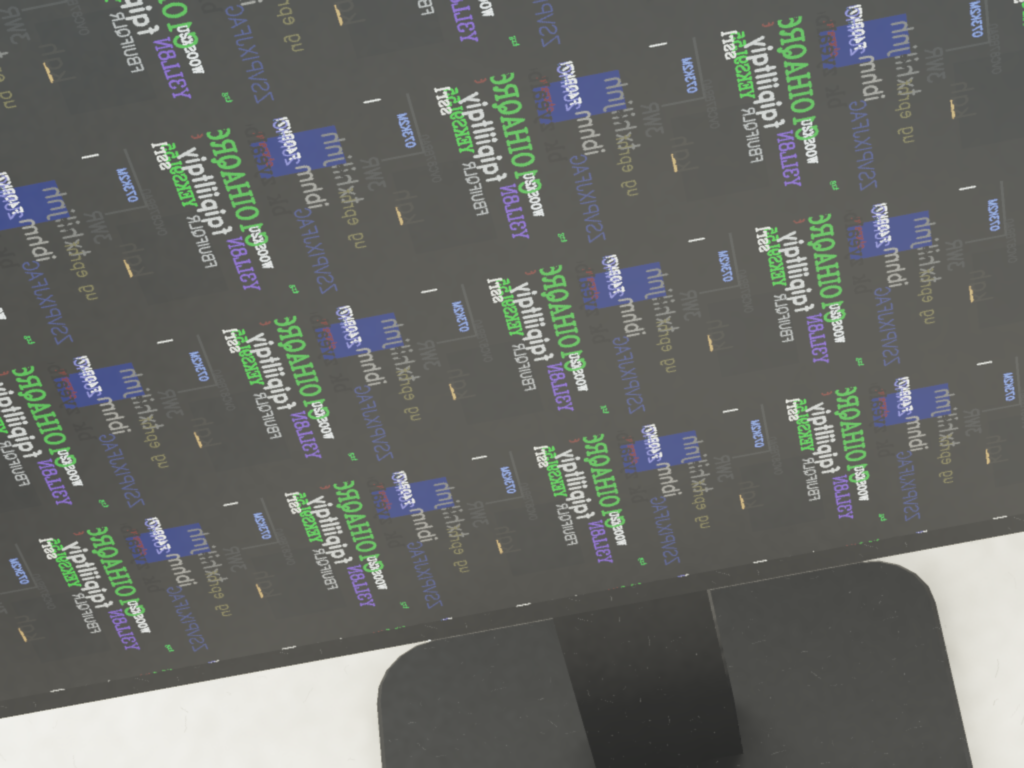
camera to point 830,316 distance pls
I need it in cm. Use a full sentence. The z-distance from the camera to point 830,316 is 97.7 cm.
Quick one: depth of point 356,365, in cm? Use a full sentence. The camera is separated from point 356,365 by 97.4 cm.
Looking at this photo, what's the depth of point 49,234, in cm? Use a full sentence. Point 49,234 sits 91.8 cm from the camera.
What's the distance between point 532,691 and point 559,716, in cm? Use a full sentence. Point 532,691 and point 559,716 are 1.6 cm apart.
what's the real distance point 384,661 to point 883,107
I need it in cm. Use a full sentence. The real-world distance between point 384,661 and point 883,107 is approximately 41.6 cm.
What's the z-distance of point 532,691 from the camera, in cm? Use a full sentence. Point 532,691 lies at roughly 121.1 cm from the camera.
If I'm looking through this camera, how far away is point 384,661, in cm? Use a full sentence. Seen from the camera, point 384,661 lies at a depth of 124.5 cm.
